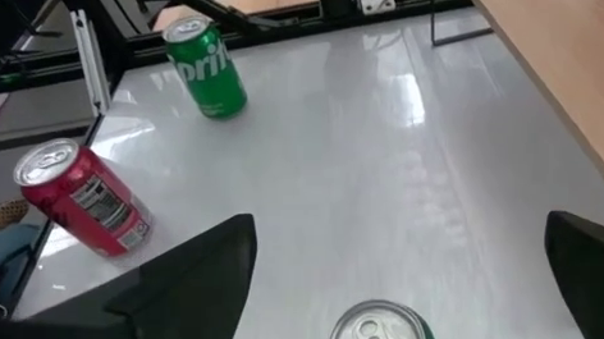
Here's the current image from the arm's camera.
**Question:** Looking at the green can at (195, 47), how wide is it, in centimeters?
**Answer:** approx. 6.2 centimeters

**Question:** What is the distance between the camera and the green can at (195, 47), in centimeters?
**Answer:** approx. 47.7 centimeters

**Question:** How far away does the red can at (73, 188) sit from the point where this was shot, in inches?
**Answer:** approx. 14.2 inches

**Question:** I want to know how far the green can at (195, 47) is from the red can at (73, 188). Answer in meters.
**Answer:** approx. 0.204 meters

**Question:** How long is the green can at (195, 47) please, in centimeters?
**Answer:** approx. 12.7 centimeters

